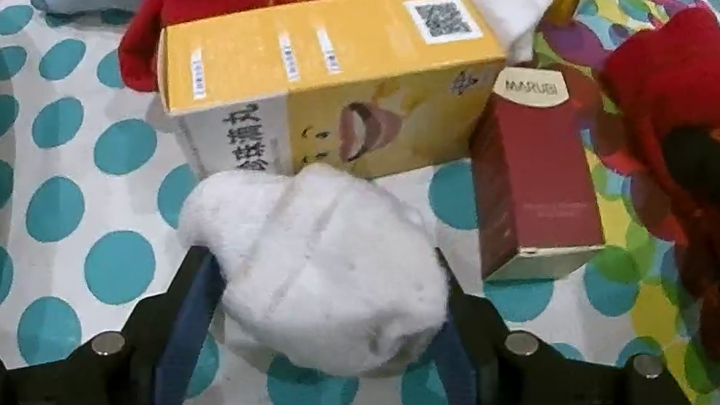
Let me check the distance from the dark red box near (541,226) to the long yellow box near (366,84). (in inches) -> roughly 2.3 inches
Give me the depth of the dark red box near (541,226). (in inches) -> roughly 4.0 inches
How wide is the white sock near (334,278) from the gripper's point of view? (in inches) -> roughly 1.8 inches
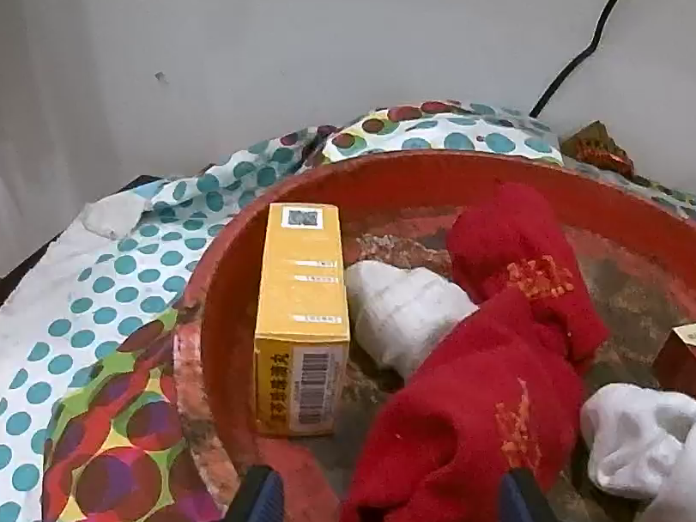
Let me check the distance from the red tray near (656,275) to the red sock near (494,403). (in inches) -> roughly 9.2 inches
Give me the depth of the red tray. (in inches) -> roughly 12.5 inches
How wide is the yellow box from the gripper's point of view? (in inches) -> roughly 1.2 inches
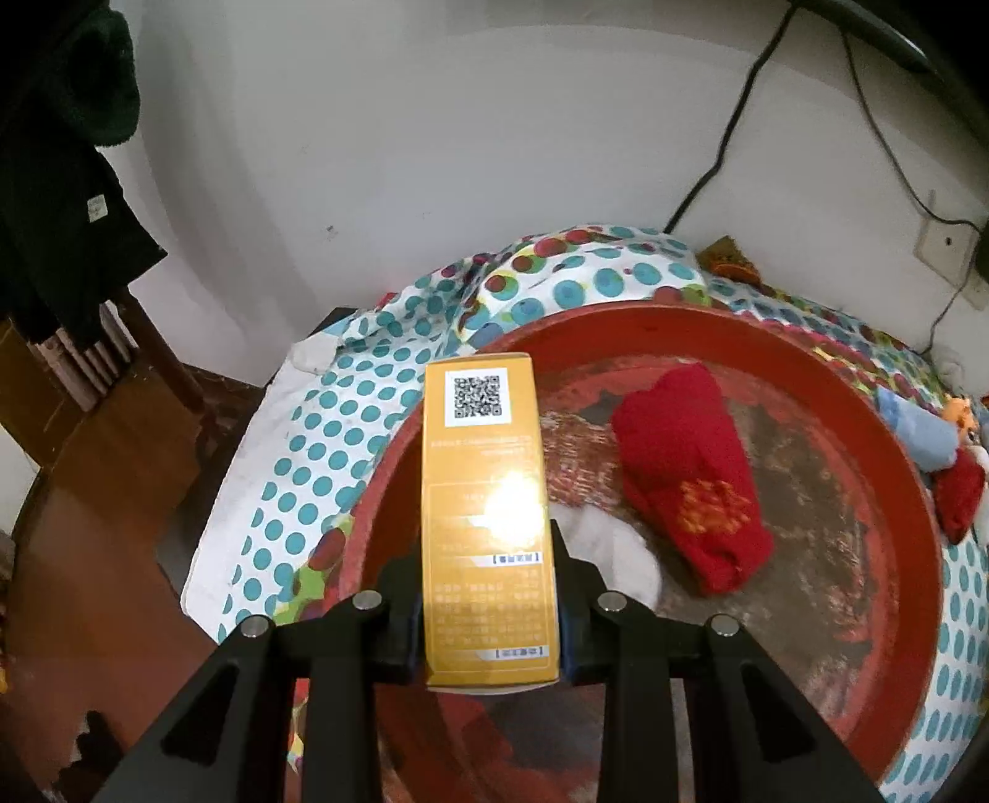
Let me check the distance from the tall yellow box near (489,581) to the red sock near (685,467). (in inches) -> roughly 4.2 inches
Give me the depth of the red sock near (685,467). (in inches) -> roughly 5.7 inches
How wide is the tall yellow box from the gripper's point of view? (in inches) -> roughly 1.2 inches
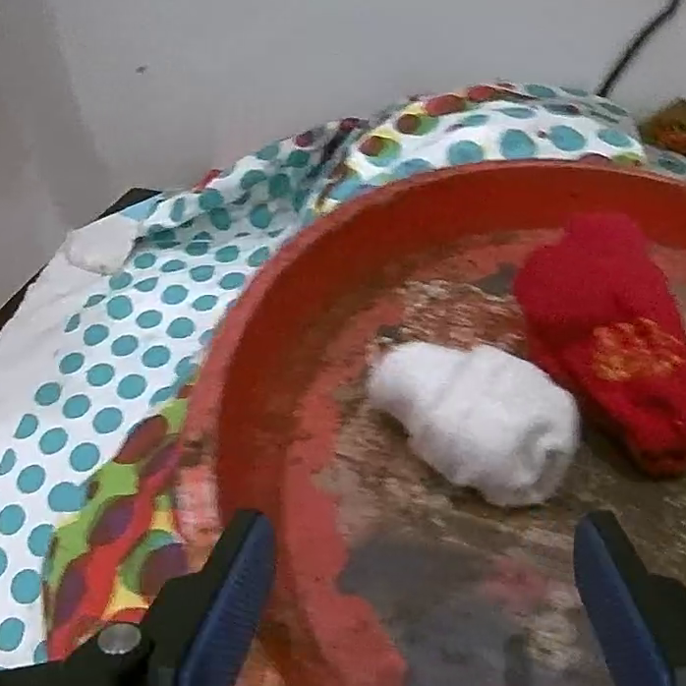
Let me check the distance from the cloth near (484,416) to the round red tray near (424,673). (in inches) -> roughly 3.1 inches
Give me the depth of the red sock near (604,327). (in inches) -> roughly 8.4 inches
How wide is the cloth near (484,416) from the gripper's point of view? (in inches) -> roughly 1.8 inches
